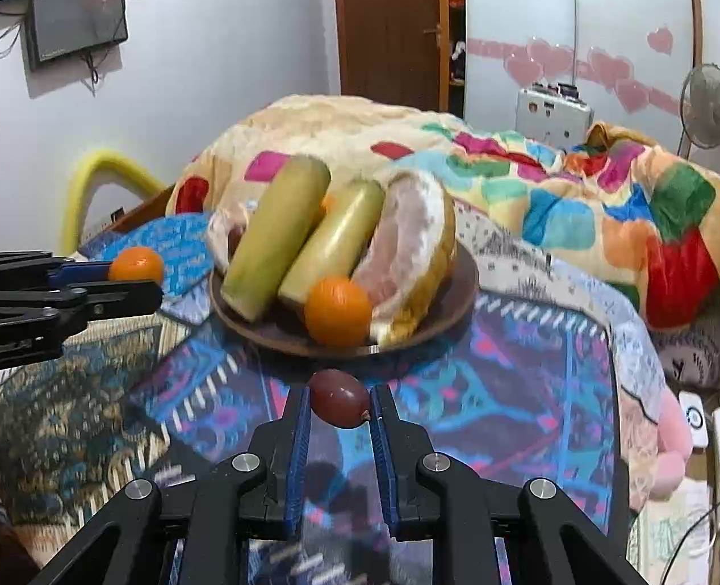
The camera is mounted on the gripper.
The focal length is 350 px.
[request] Check if point x=494, y=424 is closer to camera than the dark grape at x=338, y=404.
a. No
b. Yes
[reply] a
[request] distance from camera to the plate at x=452, y=305?
a. 160.3 centimeters
b. 41.9 centimeters
c. 21.4 centimeters
d. 82.0 centimeters
[reply] c
[request] depth of point x=523, y=103 relative to point x=181, y=509, how much more
a. 127.5 centimeters
b. 273.1 centimeters
c. 585.2 centimeters
d. 1253.8 centimeters
[reply] a
[request] Check if point x=332, y=410 is closer to camera than point x=456, y=20.
a. No
b. Yes
[reply] b
